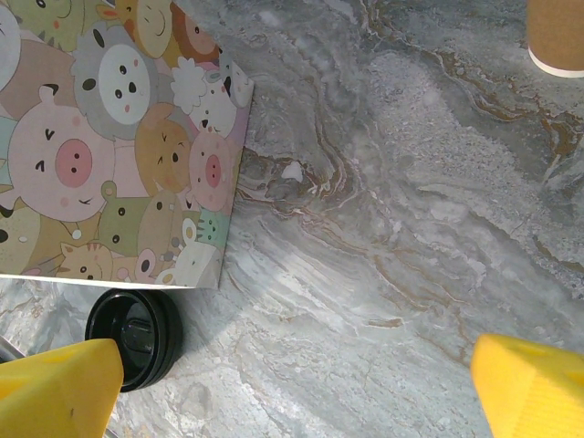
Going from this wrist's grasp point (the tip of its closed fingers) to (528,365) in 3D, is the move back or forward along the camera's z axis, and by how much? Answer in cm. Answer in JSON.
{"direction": "back", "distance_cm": 2.0}

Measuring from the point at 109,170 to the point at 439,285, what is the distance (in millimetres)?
229

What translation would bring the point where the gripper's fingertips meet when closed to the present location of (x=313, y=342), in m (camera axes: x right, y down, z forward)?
(0.015, 0.061, 0.185)

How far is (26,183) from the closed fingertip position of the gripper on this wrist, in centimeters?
16.5

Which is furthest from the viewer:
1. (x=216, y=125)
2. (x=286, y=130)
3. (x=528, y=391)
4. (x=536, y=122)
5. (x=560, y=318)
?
(x=286, y=130)

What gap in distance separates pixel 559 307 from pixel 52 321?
0.50 meters

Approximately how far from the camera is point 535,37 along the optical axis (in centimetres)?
22.9

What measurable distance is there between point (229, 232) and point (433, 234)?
180mm

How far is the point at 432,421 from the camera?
9.13 inches

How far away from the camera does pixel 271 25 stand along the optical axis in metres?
0.37

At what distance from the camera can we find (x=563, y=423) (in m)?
0.06

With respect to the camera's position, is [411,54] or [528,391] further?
[411,54]

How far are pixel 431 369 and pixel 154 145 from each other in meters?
0.24

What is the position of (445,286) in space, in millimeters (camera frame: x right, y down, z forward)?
(106, 47, 246)

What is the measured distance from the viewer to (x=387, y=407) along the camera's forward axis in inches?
9.66

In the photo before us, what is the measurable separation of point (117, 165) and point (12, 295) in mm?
387

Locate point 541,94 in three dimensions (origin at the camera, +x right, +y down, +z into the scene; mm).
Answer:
(173, -87, 246)

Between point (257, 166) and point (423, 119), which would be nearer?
point (423, 119)

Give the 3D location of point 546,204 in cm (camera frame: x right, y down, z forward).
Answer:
(16.5, -1.0, 23.0)

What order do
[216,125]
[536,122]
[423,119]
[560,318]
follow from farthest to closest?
[216,125] > [423,119] > [536,122] > [560,318]

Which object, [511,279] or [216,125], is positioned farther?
[216,125]

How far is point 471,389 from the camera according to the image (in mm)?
226

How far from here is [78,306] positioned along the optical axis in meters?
0.41

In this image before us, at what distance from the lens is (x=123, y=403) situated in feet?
1.14

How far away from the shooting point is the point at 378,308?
0.861 ft

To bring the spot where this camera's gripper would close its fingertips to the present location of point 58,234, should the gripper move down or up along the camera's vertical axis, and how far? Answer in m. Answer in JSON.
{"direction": "up", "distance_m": 0.027}
